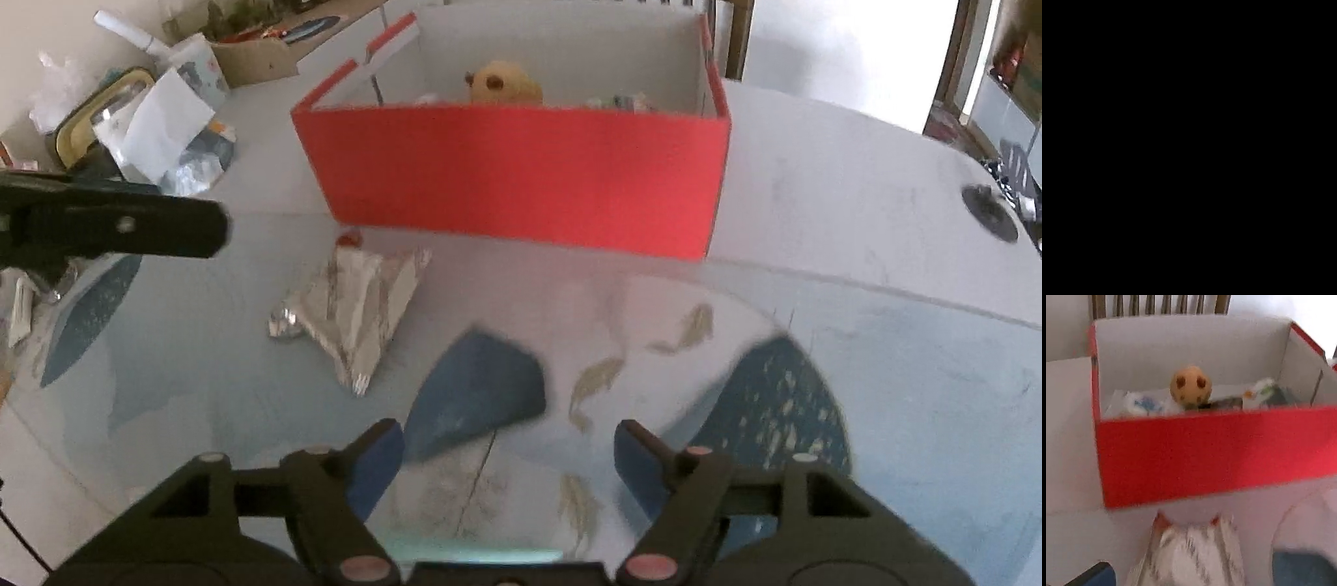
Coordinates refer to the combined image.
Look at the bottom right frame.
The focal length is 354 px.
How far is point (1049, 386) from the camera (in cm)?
44.9
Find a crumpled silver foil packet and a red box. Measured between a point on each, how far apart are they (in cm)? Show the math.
Crumpled silver foil packet: pixel (1186, 575), depth ≈ 25.6 cm
Red box: pixel (1233, 449), depth ≈ 31.2 cm
Gap across the image ≈ 10.5 cm
Depth gap = 31.2 - 25.6 = 5.6 cm
Total distance = sqrt(gap across the image^2 + depth gap^2) = sqrt(10.5^2 + 5.6^2) = 11.9 cm
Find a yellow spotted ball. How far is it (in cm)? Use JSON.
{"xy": [1192, 388], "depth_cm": 36.4}
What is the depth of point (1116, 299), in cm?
97.1
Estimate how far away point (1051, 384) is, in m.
0.454
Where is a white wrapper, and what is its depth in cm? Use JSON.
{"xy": [1139, 402], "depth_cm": 36.5}
